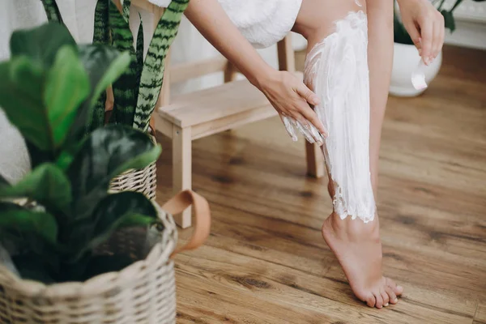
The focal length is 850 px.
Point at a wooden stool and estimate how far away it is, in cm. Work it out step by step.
Location: (215, 112)
Edges: (167, 135), (300, 75)
Span in the image = sqrt((300 - 167)^2 + (135 - 75)^2) = 146 px
True span ≈ 32.1 cm
Distance from the camera = focal length * true span / span in the image = 850 * 32.1 / 146 = 186.9 cm
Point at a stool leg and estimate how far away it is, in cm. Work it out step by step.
Location: (181, 169)
Edges: (180, 127), (183, 228)
Span in the image = sqrt((183 - 180)^2 + (228 - 127)^2) = 101 px
True span ≈ 21.5 cm
Distance from the camera = focal length * true span / span in the image = 850 * 21.5 / 101 = 180.9 cm
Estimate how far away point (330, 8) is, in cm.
166.3
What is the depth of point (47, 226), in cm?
116.9
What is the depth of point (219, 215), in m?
1.914
